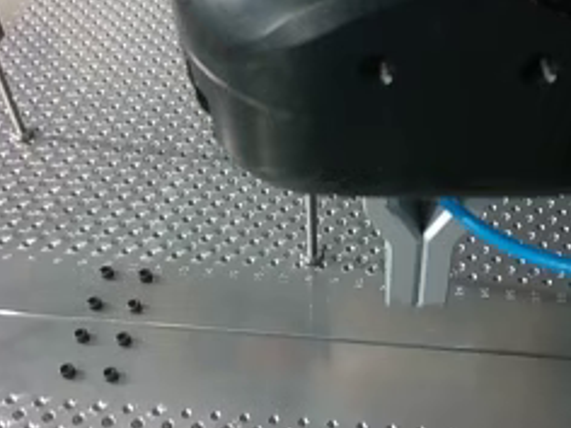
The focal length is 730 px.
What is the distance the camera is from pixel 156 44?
81.4 centimetres

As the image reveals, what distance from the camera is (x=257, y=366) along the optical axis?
20.87 inches

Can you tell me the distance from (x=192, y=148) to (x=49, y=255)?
16.2cm

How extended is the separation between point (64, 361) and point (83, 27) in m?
0.433

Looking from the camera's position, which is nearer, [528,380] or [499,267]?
[528,380]

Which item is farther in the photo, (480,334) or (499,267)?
(499,267)

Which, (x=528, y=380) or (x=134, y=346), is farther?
(x=134, y=346)

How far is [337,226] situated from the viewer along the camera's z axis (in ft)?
2.040

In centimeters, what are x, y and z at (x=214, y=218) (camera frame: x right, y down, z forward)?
(-6.0, 0.4, 63.3)

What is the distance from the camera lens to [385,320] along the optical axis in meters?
0.551

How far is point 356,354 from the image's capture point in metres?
0.532

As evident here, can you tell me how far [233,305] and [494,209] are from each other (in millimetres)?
242

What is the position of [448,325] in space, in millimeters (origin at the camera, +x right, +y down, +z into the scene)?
(123, 84, 546)

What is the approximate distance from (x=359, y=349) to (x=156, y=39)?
446 mm

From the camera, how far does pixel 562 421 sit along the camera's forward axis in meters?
0.486

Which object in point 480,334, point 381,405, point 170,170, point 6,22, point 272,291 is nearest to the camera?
point 381,405

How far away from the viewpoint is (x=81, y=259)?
1.989ft

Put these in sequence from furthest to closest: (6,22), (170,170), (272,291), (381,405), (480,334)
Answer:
(6,22)
(170,170)
(272,291)
(480,334)
(381,405)

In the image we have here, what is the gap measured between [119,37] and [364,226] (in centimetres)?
37.3

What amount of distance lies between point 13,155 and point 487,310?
1.449 ft

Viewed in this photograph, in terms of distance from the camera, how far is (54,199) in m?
0.655

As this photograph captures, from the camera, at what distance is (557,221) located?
2.017ft

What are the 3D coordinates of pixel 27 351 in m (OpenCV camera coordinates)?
(-0.184, 0.100, 0.549)
